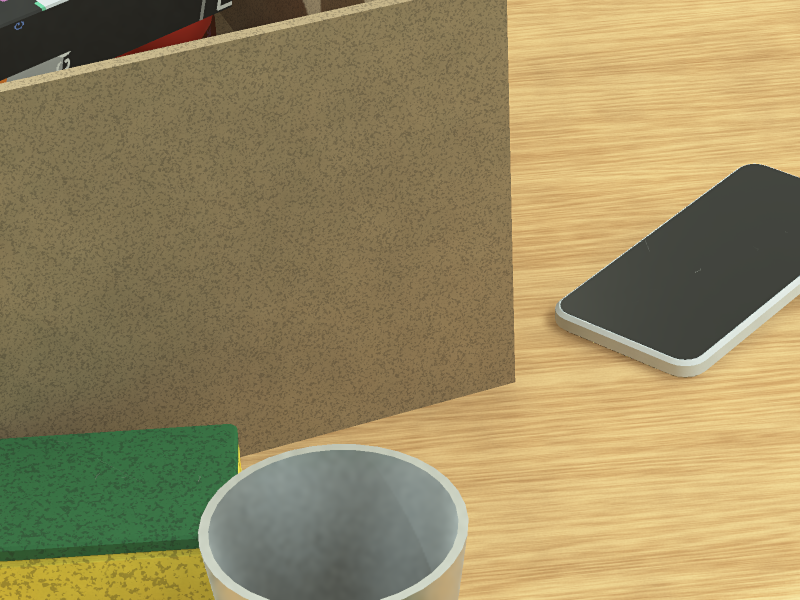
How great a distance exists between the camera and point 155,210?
2.814 ft

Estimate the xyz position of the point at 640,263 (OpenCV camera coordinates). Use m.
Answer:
(0.096, -0.015, 1.008)

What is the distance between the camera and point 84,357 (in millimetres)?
877

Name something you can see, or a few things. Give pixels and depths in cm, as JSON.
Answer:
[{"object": "phone", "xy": [697, 277], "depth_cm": 99.8}]

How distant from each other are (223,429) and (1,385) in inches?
3.08

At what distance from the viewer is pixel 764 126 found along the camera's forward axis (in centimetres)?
111.1

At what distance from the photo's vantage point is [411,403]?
0.944 metres

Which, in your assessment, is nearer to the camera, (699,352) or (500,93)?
(500,93)

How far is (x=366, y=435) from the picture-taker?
93.4cm

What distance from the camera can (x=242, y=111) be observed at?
85.1 cm

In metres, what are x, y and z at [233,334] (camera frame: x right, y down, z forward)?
(-0.059, 0.012, 0.897)

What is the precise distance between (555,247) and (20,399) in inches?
10.20

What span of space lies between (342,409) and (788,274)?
0.193 m

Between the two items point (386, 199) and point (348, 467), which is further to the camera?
point (386, 199)

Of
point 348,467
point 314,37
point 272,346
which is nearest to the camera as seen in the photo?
point 348,467

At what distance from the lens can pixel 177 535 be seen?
826 millimetres

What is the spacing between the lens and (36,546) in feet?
2.705

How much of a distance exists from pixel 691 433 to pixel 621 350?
5.5 cm
